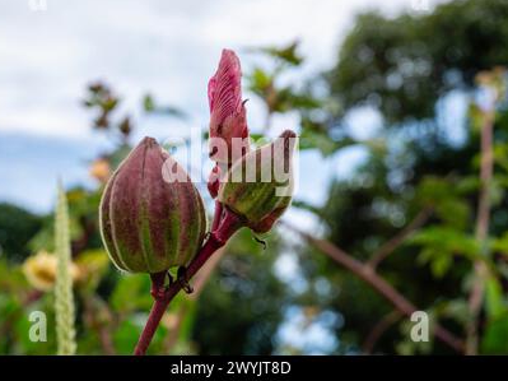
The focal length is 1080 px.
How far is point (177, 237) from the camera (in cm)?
42.7
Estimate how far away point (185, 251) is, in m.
0.428
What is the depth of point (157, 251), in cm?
42.6
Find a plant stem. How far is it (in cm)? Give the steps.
Pixel: (481, 231)
Endpoints: (471, 353), (489, 111)
Span in pixels = √((489 - 471)² + (353 - 111)²) = 243 px
Actual span ≈ 22.4 cm
Depth = focal length · actual span / span in pixels = 1080 · 22.4 / 243 = 99.6 cm
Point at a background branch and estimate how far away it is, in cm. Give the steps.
Pixel: (376, 284)
Endpoints: (282, 221), (464, 348)
Span in pixels = √((464 - 282)² + (348 - 221)²) = 222 px
Actual span ≈ 16.8 cm
Depth = focal length · actual span / span in pixels = 1080 · 16.8 / 222 = 81.7 cm
